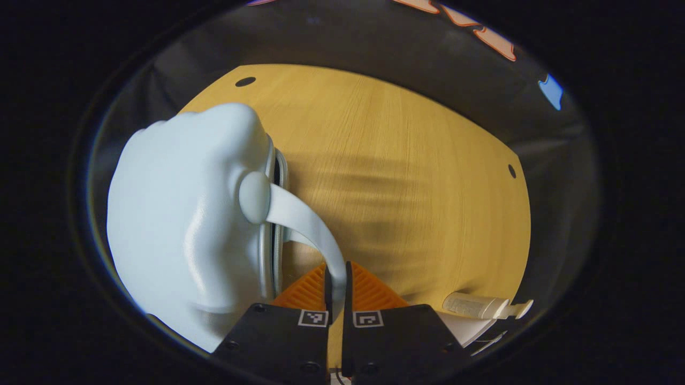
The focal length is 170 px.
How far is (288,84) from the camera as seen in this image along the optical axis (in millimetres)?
299

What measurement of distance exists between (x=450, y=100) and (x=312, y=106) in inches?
15.29

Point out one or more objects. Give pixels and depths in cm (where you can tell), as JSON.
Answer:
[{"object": "pale blue hard-shell suitcase", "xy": [182, 214]}, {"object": "wooden table", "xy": [407, 176], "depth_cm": 27.5}, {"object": "suitcase handle", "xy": [304, 224], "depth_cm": 11.6}, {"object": "cap", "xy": [505, 312]}]

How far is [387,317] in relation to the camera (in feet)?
0.204

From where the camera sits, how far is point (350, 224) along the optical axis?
0.767ft

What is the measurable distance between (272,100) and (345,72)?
0.220 metres

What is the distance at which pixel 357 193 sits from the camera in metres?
0.250

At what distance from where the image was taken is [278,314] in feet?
0.203

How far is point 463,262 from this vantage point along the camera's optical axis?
0.250 meters

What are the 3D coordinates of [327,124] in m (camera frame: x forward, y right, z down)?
(0.278, -0.028, -0.146)

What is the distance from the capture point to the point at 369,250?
8.94 inches

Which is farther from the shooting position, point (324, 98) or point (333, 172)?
point (324, 98)

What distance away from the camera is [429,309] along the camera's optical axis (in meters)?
0.063

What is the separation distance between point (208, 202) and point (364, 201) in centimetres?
20.3

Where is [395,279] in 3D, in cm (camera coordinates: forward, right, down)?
(22.1, 7.8, 14.1)

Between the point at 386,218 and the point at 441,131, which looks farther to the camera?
the point at 441,131

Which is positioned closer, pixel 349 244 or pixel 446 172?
pixel 349 244

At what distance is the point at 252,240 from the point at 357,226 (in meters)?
0.153
